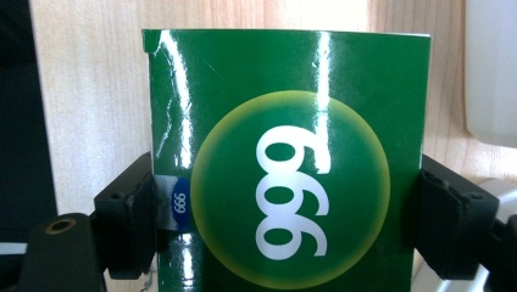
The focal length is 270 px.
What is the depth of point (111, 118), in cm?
14.1
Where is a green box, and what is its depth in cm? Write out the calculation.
Location: (288, 107)
Opposite edges: (154, 160), (420, 160)
Size in the image = 420 - 154 = 266 px
Actual size: about 7.6 cm
Distance = focal length * actual size / size in the image = 270 * 7.6 / 266 = 7.7 cm
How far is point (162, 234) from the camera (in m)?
0.077
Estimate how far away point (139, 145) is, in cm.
14.4
